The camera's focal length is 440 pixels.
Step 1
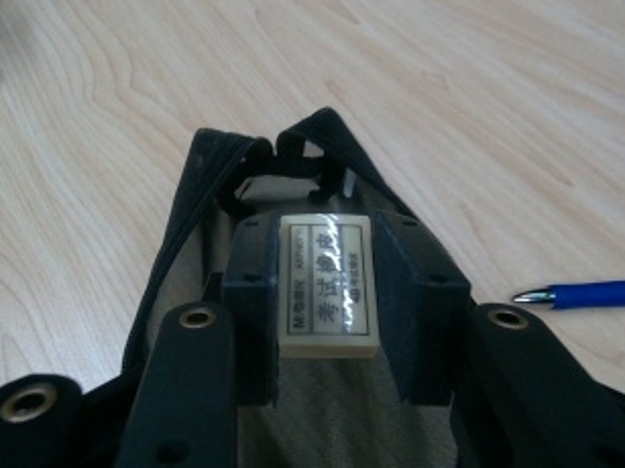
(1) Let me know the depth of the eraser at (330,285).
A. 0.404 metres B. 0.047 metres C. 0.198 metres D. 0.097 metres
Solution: D
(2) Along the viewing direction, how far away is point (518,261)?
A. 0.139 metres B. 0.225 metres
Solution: B
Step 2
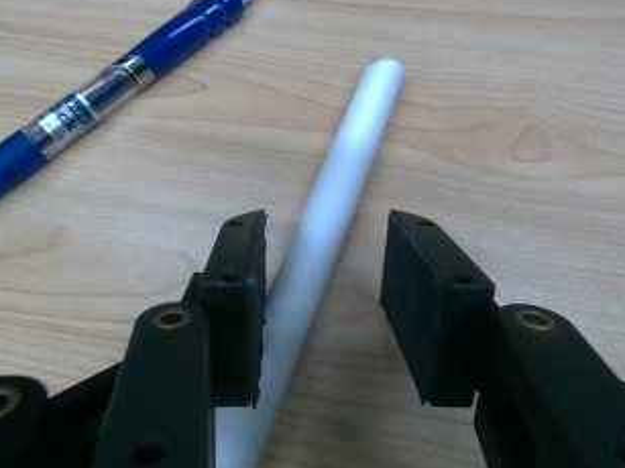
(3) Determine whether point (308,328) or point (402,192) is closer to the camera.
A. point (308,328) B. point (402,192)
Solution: A
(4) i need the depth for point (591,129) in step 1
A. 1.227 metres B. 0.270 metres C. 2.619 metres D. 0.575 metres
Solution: B
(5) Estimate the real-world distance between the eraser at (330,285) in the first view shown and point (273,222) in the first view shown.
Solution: 0.019 metres.
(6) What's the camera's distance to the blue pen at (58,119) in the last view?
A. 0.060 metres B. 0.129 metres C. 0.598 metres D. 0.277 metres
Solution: B
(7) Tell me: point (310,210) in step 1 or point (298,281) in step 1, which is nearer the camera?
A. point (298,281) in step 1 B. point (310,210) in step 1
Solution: A
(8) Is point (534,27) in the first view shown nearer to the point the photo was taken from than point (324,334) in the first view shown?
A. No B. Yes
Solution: A
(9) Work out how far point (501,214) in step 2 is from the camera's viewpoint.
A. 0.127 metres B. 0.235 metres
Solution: A
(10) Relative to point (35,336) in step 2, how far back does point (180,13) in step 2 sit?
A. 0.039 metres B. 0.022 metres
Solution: A
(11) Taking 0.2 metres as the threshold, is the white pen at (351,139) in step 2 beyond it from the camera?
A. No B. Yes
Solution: A
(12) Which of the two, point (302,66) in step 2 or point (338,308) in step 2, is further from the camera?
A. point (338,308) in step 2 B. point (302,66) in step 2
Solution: B
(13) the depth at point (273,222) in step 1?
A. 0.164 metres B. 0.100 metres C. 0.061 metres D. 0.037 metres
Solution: B
